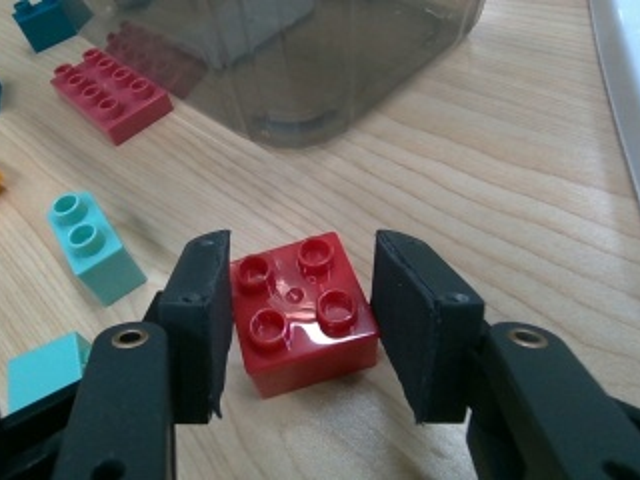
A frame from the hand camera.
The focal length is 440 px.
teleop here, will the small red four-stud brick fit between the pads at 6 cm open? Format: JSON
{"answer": true}

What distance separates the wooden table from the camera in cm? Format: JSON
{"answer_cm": 14.3}

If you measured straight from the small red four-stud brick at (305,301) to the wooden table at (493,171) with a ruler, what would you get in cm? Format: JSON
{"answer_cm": 9.1}

